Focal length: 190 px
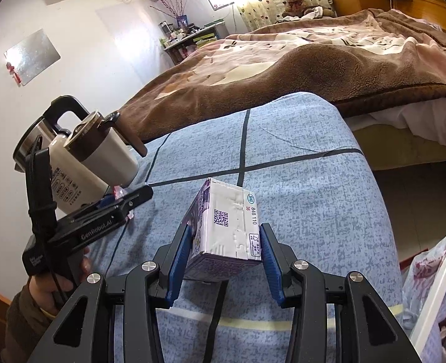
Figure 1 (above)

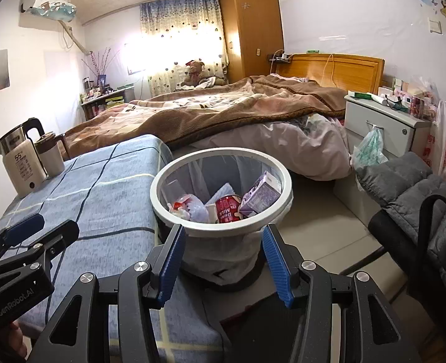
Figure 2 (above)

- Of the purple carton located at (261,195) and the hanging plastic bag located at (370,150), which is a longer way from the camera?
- The hanging plastic bag
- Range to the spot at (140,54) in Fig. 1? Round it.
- 155 centimeters
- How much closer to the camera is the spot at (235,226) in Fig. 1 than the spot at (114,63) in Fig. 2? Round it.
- 202 centimeters
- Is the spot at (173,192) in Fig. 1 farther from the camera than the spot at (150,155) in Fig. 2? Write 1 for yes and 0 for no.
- 0
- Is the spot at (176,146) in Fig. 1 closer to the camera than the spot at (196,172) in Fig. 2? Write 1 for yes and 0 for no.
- 1
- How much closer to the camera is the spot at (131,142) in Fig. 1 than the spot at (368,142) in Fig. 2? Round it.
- 34 centimeters
